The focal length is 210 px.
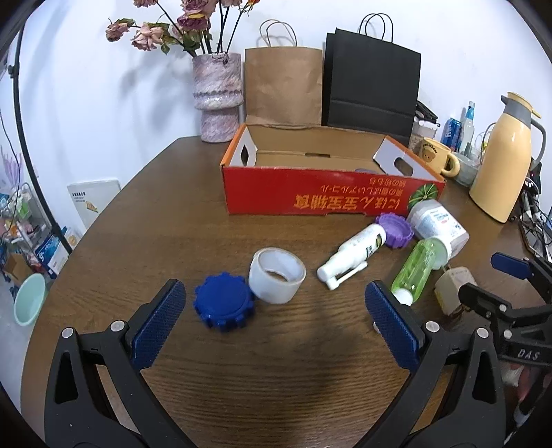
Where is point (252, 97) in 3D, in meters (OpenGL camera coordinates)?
(-0.059, 0.323, -0.500)

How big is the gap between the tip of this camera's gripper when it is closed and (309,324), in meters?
0.070

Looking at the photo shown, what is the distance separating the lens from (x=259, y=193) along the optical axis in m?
0.255

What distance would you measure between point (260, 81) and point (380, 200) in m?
0.430

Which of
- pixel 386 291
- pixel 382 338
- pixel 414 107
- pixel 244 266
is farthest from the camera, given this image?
pixel 414 107

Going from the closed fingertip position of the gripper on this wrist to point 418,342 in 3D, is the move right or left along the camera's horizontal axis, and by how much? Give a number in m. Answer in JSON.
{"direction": "right", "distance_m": 0.052}

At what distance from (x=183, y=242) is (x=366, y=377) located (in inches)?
9.20

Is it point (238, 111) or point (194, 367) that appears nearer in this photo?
point (194, 367)

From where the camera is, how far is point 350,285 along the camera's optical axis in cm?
19.5

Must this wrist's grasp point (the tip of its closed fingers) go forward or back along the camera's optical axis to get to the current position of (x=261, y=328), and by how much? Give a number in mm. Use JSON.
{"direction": "forward", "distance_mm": 28}

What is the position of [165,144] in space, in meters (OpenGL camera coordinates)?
(-0.368, 0.250, -0.618)

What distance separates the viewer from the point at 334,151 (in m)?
0.448

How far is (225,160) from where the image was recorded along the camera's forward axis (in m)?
0.242

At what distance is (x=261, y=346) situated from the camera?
0.480 feet

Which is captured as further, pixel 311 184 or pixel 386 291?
pixel 311 184

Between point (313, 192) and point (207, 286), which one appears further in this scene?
point (313, 192)

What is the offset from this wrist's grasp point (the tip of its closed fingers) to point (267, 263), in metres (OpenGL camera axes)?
(-0.006, -0.006, -0.056)

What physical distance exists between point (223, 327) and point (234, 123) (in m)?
0.500

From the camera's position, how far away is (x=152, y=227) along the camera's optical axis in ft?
0.830

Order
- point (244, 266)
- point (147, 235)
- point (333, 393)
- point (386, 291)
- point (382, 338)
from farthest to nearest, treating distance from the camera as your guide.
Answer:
point (147, 235) → point (244, 266) → point (382, 338) → point (333, 393) → point (386, 291)

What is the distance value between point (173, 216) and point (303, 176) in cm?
18.3

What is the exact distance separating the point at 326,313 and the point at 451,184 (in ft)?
1.683

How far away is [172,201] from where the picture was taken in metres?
0.302

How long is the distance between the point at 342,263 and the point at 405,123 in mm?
500

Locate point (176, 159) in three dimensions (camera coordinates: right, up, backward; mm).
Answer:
(-225, 135, -438)

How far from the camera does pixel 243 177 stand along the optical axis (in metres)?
0.241

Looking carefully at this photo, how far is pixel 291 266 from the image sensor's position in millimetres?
187
